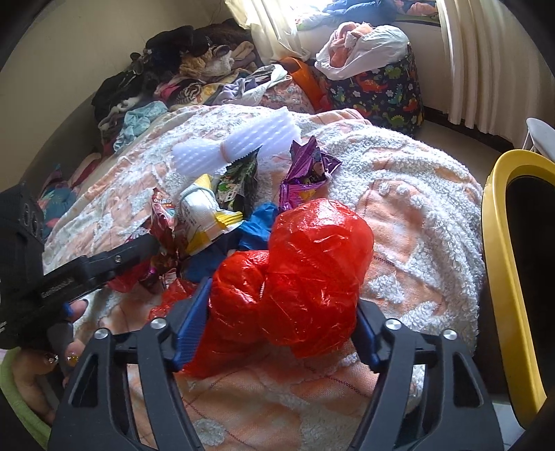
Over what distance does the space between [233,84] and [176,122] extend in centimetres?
84.9

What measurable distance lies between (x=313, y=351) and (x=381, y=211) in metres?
0.108

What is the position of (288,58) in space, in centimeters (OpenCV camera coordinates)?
(8.8, -116.9, 112.2)

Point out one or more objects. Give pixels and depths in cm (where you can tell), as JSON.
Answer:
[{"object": "bed", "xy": [190, 124]}, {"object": "crumpled red plastic bag", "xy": [305, 270], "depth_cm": 8.4}, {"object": "purple foil wrapper", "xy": [308, 173], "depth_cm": 14.8}, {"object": "curtain", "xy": [485, 59]}, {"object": "yellow-rimmed bin", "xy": [503, 270]}, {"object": "dinosaur-print basket", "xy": [385, 90], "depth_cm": 69.0}]

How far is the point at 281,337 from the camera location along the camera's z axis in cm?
7.9

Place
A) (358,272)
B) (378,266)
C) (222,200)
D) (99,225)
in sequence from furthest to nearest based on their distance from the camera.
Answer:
(99,225) → (222,200) → (378,266) → (358,272)

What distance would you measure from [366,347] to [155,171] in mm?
363

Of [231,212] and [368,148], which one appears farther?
[368,148]

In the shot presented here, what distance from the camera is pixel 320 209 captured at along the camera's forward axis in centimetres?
9.8

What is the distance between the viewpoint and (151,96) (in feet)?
3.679

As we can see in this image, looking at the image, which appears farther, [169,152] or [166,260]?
[169,152]

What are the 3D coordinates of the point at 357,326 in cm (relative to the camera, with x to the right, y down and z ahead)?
(3.6, 4.4, 8.2)

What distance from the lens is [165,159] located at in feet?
1.058

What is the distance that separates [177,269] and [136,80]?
168.0cm

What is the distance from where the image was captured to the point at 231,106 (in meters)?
0.417

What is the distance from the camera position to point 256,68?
1.346 meters

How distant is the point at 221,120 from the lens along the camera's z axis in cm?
33.8

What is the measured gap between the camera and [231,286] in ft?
0.307
